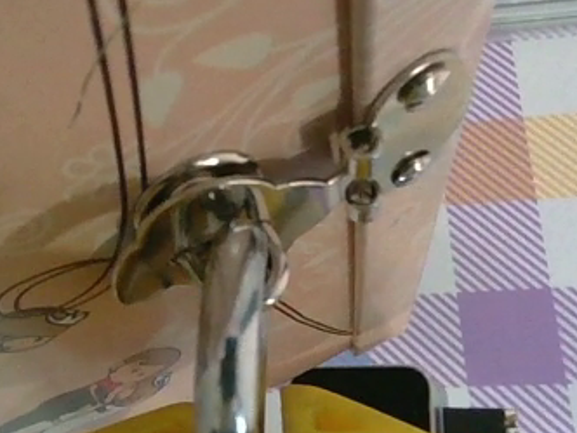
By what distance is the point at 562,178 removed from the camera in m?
0.703

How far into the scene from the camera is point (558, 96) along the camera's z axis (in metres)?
0.724

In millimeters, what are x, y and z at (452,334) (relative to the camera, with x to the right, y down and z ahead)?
(155, 112, 673)

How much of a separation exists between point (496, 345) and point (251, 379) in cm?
64.1

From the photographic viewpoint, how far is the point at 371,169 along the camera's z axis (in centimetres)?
8.9

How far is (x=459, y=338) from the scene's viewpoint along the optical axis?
0.671 m

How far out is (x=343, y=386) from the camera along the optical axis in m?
0.206

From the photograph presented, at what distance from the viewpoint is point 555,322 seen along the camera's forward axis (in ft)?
2.195

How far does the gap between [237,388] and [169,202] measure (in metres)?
0.024

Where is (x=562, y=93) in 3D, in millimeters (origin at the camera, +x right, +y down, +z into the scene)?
(282, -129, 725)

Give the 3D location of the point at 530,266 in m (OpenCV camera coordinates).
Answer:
(0.232, 0.048, 0.683)

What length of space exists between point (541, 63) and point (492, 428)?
0.619m

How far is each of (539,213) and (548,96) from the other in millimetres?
126

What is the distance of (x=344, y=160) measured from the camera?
87 millimetres

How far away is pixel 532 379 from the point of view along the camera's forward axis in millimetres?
657

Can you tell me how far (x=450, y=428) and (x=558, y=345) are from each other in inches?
20.40

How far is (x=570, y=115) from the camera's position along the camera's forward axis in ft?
2.357
